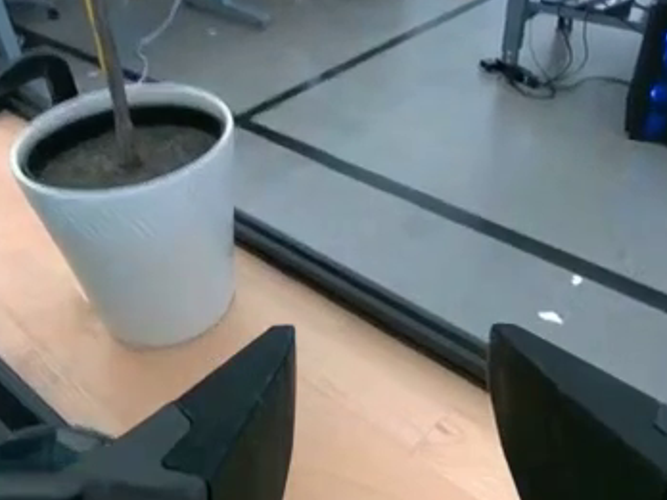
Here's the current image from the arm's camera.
camera-to-surface at (x=328, y=161) distance (m) ... 2.18
camera depth of the surface at (x=520, y=148) (m) ... 2.20
the surface at (x=229, y=22) farther than the surface at (x=50, y=188) by (m) ... 2.94
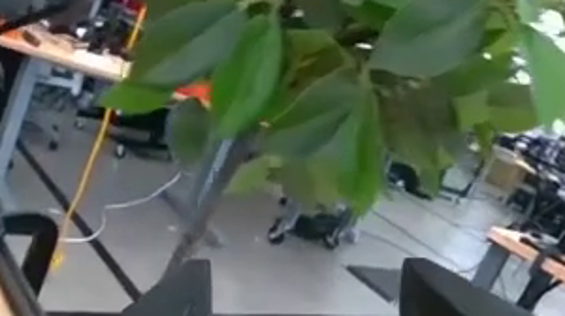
camera-to-surface at (x=55, y=313) distance (m) ... 2.12
camera depth of the surface at (x=100, y=286) (m) ... 2.44
the surface at (x=541, y=303) farther than the surface at (x=560, y=277) by (m) ... 0.70
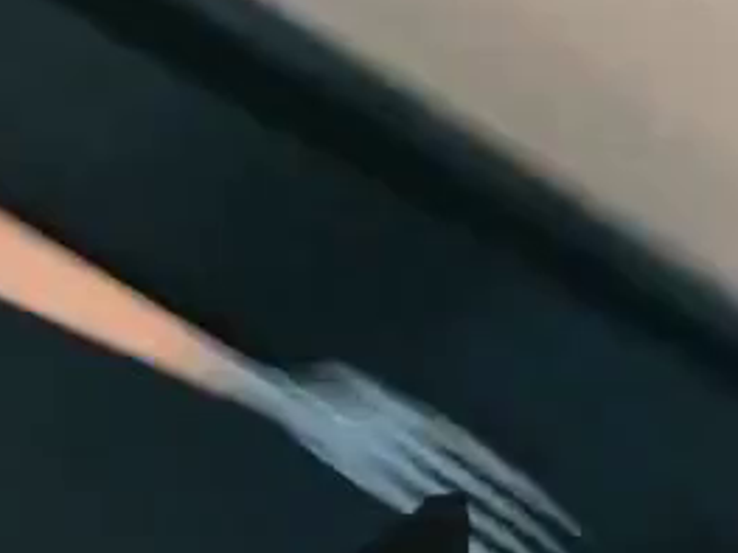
camera-to-surface at (x=517, y=262) distance (m) ... 0.21
camera depth of the surface at (x=152, y=1) (m) ... 0.20
